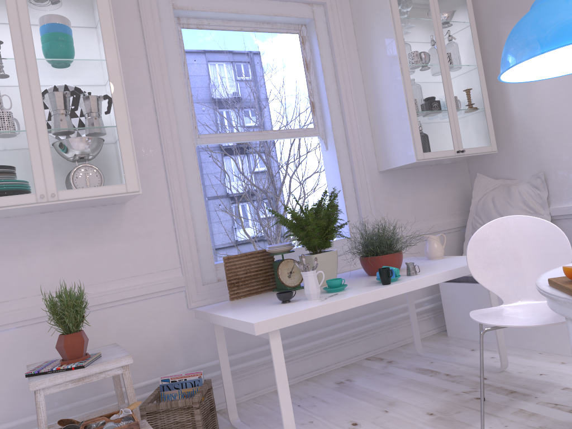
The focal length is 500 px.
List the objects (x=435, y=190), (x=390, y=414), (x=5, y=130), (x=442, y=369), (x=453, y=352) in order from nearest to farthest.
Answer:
1. (x=5, y=130)
2. (x=390, y=414)
3. (x=442, y=369)
4. (x=453, y=352)
5. (x=435, y=190)

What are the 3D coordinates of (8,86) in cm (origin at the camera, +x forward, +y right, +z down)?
(215, -120, -55)

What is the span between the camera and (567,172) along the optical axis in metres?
3.36

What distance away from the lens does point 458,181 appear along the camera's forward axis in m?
3.99

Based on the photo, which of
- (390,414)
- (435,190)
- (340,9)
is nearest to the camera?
(390,414)

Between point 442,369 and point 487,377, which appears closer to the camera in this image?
point 487,377

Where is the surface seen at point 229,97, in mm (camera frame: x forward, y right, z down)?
(3247, -368, -767)

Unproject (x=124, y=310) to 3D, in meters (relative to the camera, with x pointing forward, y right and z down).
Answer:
(2.67, -0.87, 0.52)

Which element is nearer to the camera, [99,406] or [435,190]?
[99,406]

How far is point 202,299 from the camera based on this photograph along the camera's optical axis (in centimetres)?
288

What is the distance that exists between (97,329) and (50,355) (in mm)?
247

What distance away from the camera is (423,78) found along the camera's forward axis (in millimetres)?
3357

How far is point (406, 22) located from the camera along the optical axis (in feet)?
10.9

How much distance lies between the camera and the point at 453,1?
3.57m

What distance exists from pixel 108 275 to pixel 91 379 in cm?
72

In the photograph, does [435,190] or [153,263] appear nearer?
[153,263]

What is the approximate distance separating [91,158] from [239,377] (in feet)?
5.00

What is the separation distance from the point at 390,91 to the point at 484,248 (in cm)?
148

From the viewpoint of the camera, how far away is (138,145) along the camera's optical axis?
278 cm

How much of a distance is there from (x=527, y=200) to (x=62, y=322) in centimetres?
309

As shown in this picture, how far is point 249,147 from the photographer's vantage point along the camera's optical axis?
22.5 feet

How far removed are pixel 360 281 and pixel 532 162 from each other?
1865 mm

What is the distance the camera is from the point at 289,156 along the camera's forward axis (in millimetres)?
4966
